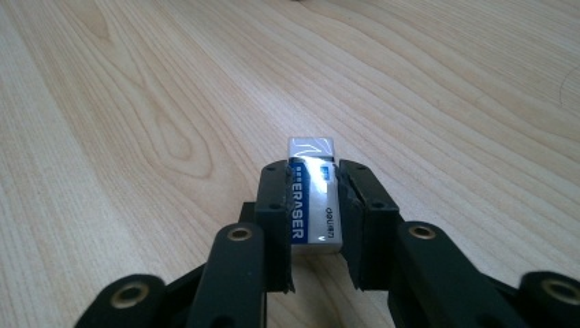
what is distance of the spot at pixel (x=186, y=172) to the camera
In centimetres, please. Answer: It's 12.5 centimetres away.
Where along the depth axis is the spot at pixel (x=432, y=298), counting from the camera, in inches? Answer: Maybe 2.0 inches.
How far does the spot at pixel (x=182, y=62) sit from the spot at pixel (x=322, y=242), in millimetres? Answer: roughly 129 millimetres
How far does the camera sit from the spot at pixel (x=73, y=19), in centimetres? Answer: Roughly 18.4 centimetres.
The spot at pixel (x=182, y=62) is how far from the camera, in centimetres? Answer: Somewhere near 16.1 centimetres.
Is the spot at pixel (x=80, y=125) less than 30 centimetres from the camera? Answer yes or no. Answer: yes
